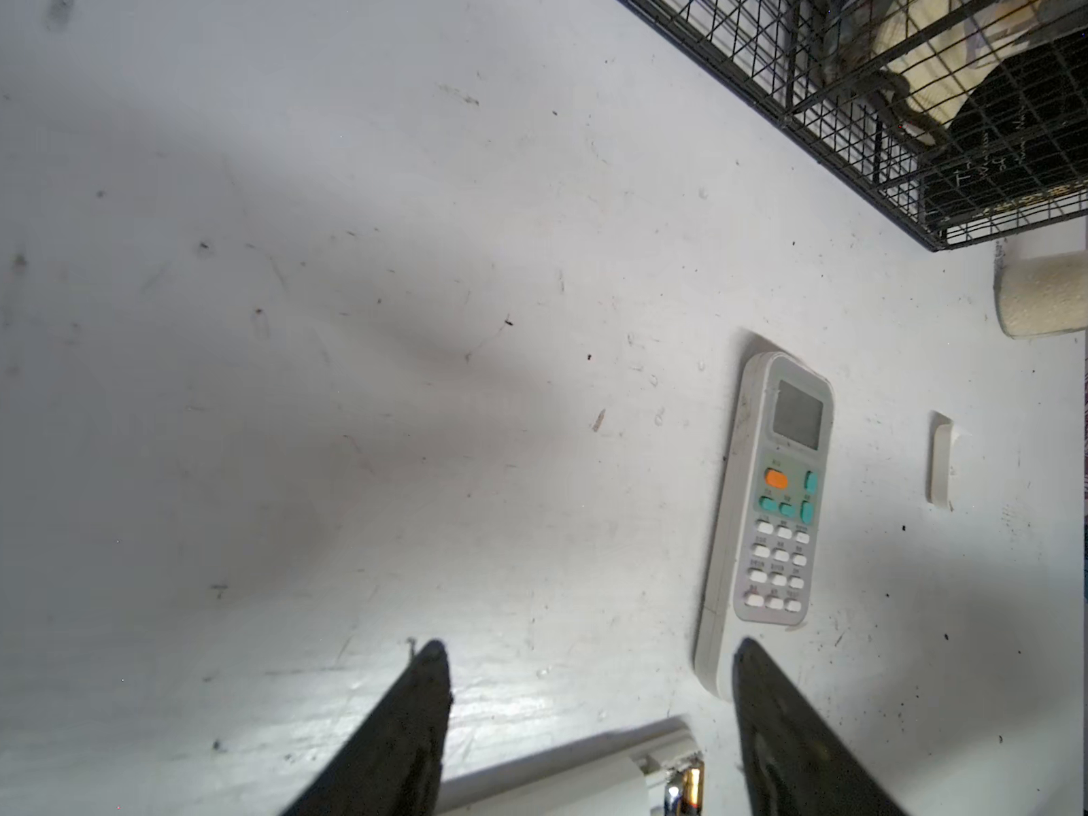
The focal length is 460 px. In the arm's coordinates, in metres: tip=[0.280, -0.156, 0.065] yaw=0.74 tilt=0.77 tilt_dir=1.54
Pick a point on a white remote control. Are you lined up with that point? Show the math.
White remote control: pixel (765, 539)
Spot straight below the gripper: (481, 586)
Gap right in the picture ~ 0.115 m
Gap up in the picture ~ 0.002 m
Picture right, in the arm's axes = (cos(yaw), sin(yaw)) = (cos(0.74), sin(0.74)) = (0.738, 0.674)
Picture up, in the arm's axes = (-sin(yaw), cos(yaw)) = (-0.674, 0.738)
Move = gap right * picture right + gap up * picture up = 0.115 * (0.738, 0.674) + 0.002 * (-0.674, 0.738) = (0.084, 0.079) m
Target = tip + move = (0.280, -0.156) + (0.084, 0.079) = (0.364, -0.077) m
Distance to move = sqrt(0.084**2 + 0.079**2) = 0.115 m
Lined up (within 0.02 m)? 0.115 >= 0.02, so no
